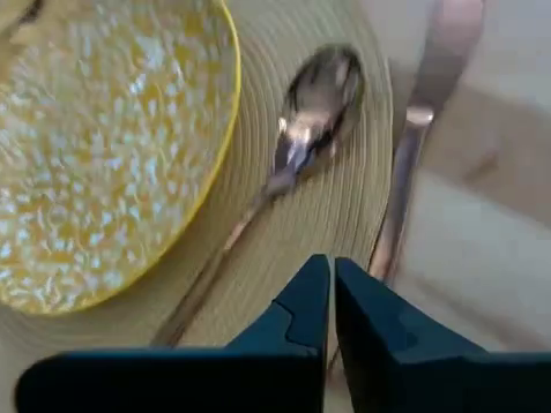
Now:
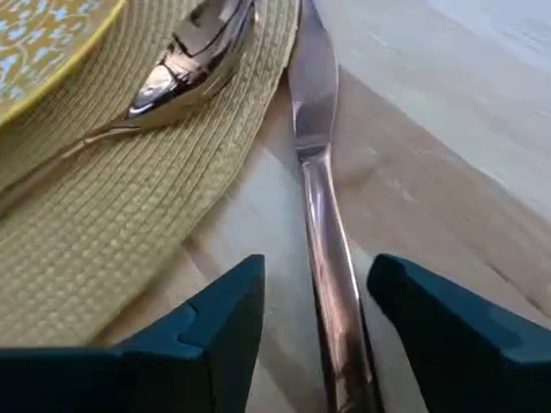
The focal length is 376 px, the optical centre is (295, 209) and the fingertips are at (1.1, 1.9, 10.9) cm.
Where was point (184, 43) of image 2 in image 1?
[306, 104]
